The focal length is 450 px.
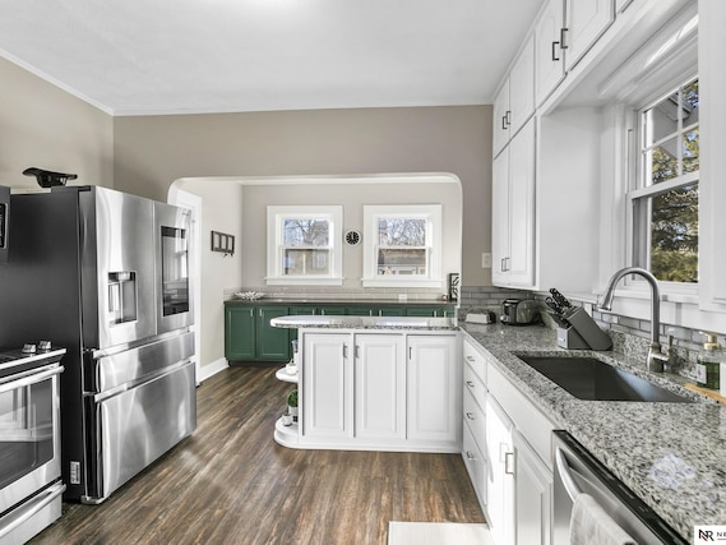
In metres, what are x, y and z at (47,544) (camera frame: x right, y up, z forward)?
(-1.46, -1.26, 2.08)

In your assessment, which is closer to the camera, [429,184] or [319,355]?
[319,355]

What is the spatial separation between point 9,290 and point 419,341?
2422 mm

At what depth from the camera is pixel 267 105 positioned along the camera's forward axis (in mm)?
3590

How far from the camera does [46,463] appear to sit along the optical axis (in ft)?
7.14

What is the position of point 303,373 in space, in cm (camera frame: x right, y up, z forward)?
(-42, -71, 317)

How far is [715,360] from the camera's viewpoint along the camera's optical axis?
1.38 m

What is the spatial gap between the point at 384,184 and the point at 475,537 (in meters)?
4.72

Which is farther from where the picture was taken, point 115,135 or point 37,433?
point 115,135

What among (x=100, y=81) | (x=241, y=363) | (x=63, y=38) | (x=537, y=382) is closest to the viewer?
(x=537, y=382)

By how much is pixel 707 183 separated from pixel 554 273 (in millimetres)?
1362

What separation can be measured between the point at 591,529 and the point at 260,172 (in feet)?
11.0

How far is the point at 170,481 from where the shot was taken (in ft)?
8.79

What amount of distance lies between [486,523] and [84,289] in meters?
2.41

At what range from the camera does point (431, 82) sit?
3.16 metres

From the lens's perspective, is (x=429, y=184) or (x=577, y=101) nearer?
(x=577, y=101)

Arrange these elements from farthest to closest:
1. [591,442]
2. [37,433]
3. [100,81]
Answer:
[100,81], [37,433], [591,442]

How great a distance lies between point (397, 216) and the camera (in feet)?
20.2

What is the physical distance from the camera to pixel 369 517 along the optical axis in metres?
2.32

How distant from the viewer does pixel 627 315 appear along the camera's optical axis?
6.41ft

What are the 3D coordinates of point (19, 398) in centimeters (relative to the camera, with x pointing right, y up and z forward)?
(-156, -57, 204)

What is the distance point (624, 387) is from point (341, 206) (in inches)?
190

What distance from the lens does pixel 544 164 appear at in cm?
240
